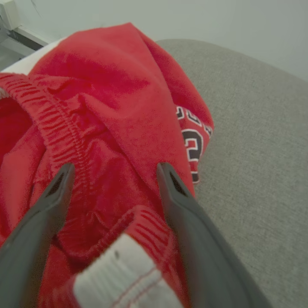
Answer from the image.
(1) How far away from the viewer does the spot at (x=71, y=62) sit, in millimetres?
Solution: roughly 122 mm
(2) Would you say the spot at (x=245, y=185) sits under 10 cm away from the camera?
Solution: no
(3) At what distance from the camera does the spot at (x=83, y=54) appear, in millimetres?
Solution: roughly 120 mm
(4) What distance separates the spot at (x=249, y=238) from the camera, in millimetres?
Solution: roughly 139 mm
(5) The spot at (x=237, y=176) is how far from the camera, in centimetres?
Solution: roughly 16.5 cm
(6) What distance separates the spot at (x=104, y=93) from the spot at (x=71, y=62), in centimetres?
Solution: roughly 3.0 cm
